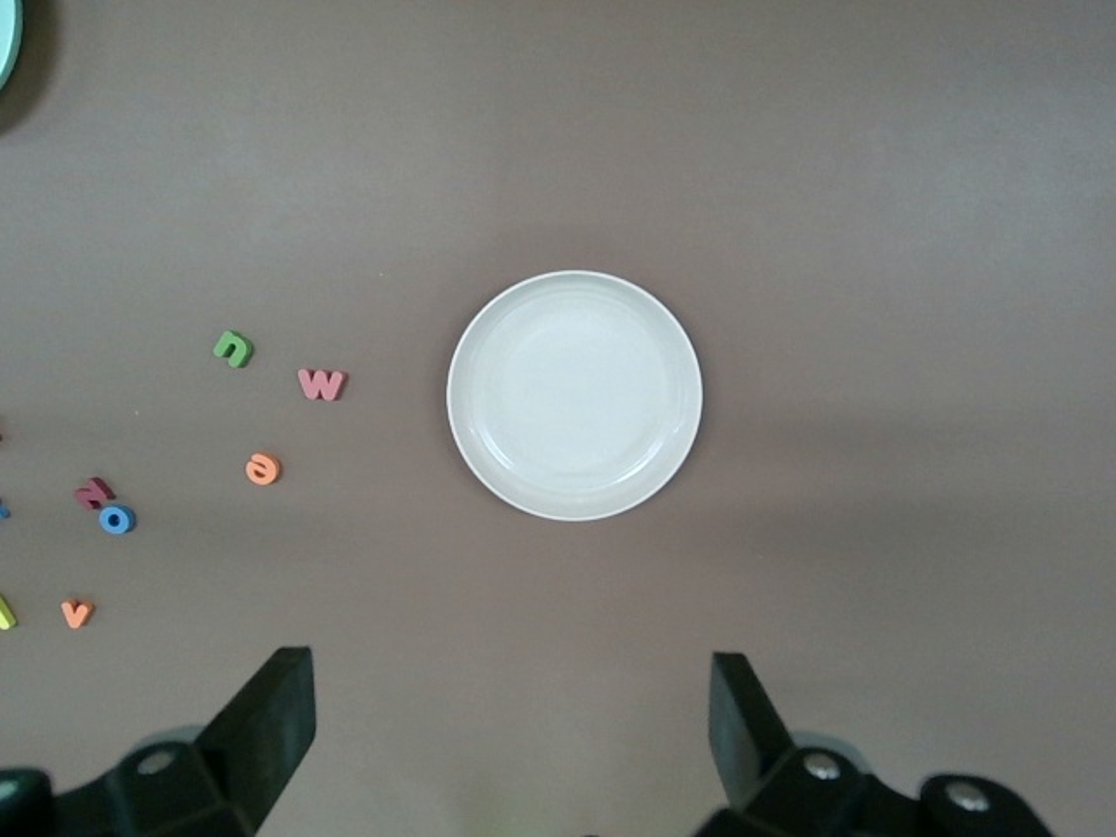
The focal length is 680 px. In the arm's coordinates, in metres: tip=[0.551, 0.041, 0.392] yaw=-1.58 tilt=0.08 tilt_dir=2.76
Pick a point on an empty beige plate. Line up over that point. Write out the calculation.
Empty beige plate: pixel (576, 396)
Where the gripper would land: (558, 404)
Offset right in the image ≈ 0.015 m
Offset up in the image ≈ 0.006 m
Image right, in the arm's axes = (cos(yaw), sin(yaw)) = (cos(-1.58), sin(-1.58)) = (-0.009, -1.000)
Image up, in the arm's axes = (-sin(yaw), cos(yaw)) = (1.000, -0.009)
Move = offset right · image right + offset up · image up = 0.015 · (-0.009, -1.000) + 0.006 · (1.000, -0.009) = (0.006, -0.015) m
New position = tip + move = (0.551, 0.041) + (0.006, -0.015) = (0.557, 0.026) m
Distance to move = √(0.006² + (-0.015)²) = 0.016 m
Lined up before the move (within 0.02 m)? 0.016 < 0.02, so yes
